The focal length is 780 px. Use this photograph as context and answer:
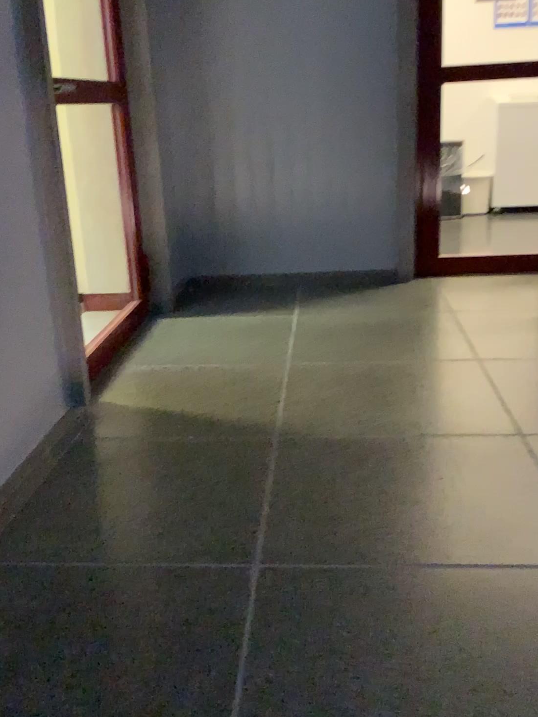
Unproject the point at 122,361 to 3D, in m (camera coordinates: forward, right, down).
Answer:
(3.14, -0.59, 0.01)

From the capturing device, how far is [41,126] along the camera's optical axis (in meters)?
2.23

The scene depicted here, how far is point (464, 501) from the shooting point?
198 centimetres

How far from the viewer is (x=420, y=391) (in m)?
2.71

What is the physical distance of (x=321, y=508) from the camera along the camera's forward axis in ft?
6.48

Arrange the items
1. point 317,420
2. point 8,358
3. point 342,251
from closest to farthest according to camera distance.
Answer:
point 8,358, point 317,420, point 342,251

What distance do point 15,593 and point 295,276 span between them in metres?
2.87

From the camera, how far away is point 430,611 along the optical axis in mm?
1570

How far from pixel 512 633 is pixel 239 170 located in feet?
10.2

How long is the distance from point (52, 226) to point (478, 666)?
1704 millimetres

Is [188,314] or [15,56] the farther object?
[188,314]

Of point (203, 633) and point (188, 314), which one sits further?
point (188, 314)

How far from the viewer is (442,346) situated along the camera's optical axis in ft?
10.3

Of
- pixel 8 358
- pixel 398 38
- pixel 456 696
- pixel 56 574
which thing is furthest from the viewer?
pixel 398 38

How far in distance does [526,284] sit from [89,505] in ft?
9.06

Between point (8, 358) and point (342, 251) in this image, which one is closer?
point (8, 358)

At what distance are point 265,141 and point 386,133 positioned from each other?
2.08ft

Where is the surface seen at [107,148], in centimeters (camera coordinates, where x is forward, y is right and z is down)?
(366, -77, -100)

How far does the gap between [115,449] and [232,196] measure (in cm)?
217

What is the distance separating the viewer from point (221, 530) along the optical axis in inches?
74.7

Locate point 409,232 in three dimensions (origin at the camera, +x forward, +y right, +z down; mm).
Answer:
(4157, 752, -673)

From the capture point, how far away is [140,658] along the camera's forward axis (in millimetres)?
1470

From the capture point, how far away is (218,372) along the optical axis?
2966mm
